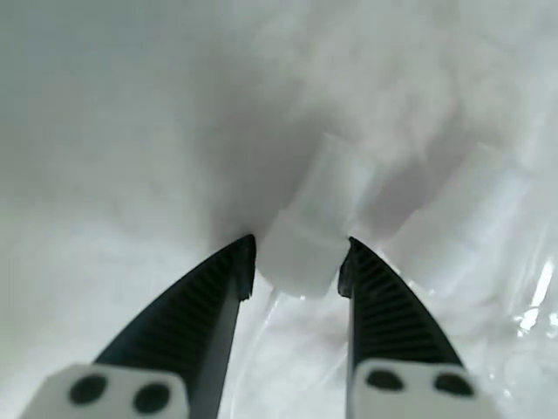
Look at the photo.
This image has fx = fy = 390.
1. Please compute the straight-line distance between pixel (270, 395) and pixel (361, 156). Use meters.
0.111 meters
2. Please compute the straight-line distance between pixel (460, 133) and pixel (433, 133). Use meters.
0.010 meters
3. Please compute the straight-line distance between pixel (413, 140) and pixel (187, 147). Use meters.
0.079 meters
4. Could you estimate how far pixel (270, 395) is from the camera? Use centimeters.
17.3 centimeters
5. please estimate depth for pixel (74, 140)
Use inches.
5.0 inches
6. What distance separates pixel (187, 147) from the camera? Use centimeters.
13.2 centimeters
